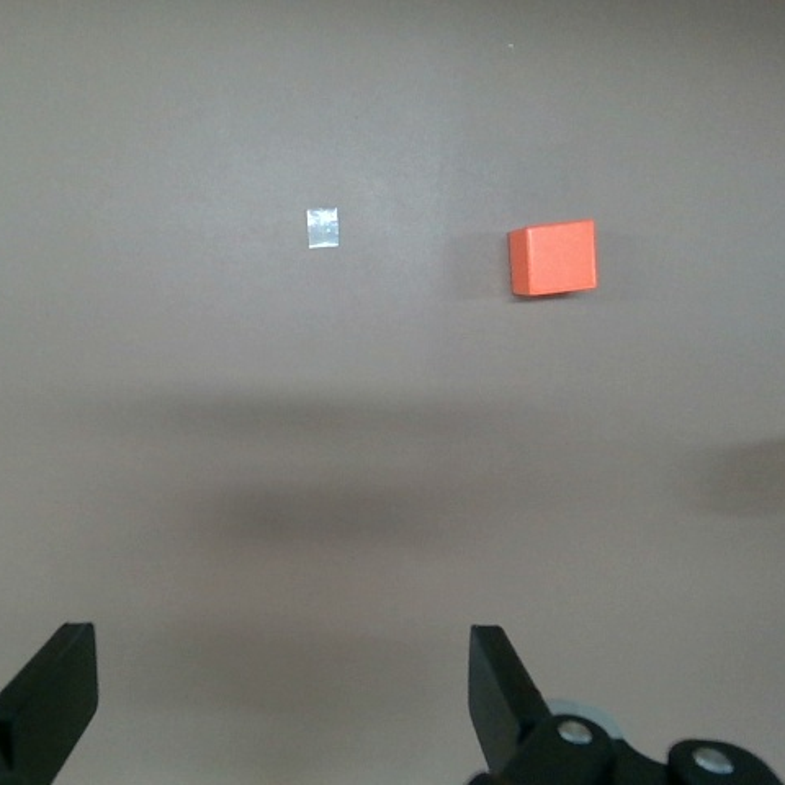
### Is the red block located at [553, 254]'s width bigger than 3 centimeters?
yes

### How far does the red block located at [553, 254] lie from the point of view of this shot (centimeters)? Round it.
The depth of the red block located at [553, 254] is 45 centimeters.

